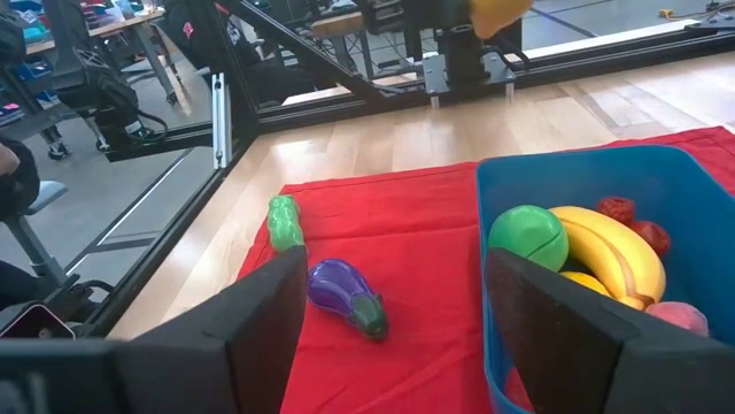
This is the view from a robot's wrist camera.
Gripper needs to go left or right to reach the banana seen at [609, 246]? Right, judging by the image.
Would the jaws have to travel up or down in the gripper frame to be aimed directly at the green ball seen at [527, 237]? It's down.
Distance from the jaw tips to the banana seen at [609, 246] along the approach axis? Looks like 105mm.
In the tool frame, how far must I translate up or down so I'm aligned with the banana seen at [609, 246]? Shift 47mm down.
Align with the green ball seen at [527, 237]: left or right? I'd say right.
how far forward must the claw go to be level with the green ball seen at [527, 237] 111mm more.
